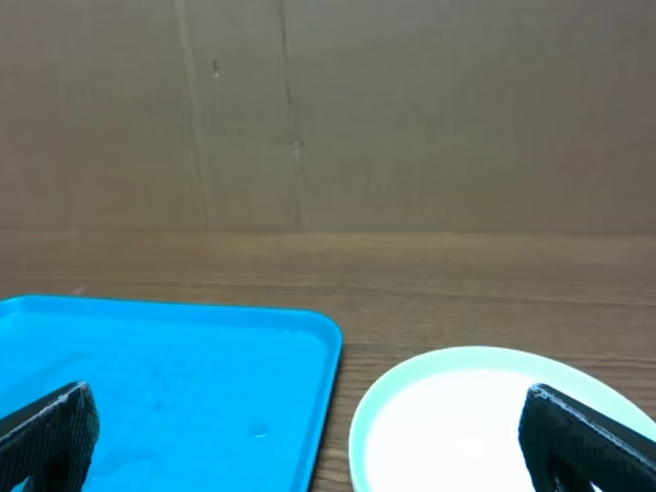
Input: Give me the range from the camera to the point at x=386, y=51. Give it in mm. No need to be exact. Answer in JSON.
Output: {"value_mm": 543}
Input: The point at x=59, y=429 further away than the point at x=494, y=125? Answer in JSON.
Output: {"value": false}
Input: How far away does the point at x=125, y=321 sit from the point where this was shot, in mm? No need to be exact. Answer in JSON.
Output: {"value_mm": 461}
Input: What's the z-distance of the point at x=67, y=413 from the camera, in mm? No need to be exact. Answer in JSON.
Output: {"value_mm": 81}
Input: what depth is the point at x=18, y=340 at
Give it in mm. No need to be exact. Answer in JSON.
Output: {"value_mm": 441}
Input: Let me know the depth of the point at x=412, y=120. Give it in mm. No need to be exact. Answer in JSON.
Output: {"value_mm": 571}
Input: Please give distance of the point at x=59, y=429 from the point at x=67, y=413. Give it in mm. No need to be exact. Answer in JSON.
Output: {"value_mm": 3}
